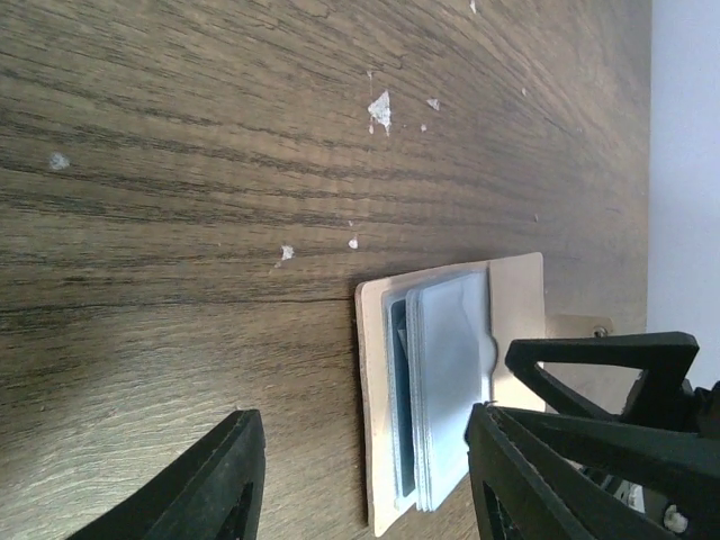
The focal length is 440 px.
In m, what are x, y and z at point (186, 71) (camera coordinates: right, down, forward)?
(-0.050, -0.056, 0.122)

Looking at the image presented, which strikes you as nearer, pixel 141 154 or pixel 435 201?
pixel 141 154

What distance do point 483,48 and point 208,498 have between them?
0.866ft

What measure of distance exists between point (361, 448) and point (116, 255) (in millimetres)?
119

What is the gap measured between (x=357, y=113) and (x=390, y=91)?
2.6 centimetres

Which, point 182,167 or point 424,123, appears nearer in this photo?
point 182,167

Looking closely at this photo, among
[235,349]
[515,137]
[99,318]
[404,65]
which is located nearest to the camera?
[99,318]

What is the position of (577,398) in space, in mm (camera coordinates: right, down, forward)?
(103, 60, 212)

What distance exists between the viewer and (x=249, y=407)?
0.456 ft

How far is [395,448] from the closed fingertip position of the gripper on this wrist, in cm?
9.7

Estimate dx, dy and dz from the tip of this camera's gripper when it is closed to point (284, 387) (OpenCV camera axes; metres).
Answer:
(-0.028, 0.004, 0.054)

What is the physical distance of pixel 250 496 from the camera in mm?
85

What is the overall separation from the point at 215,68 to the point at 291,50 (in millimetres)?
32

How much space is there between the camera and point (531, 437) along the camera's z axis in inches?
2.96

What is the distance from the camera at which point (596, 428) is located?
13.3cm

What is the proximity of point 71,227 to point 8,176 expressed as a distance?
15 mm

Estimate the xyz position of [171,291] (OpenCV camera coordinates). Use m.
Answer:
(-0.053, 0.005, 0.120)

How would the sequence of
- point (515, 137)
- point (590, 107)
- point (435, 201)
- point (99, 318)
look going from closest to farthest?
point (99, 318) < point (435, 201) < point (515, 137) < point (590, 107)

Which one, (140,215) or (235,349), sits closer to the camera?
(140,215)

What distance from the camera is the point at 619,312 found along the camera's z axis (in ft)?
1.69

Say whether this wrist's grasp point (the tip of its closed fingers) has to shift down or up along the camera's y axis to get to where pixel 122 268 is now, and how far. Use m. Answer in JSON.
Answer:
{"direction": "up", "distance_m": 0.036}

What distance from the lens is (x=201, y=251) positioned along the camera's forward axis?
4.97 inches

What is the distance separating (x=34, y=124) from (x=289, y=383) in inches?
3.97

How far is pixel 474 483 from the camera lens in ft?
0.30

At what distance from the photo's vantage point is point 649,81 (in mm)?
633

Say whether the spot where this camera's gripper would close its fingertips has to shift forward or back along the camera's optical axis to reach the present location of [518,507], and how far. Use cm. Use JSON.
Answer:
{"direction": "back", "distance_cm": 2.8}

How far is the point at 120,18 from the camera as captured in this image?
0.11 m
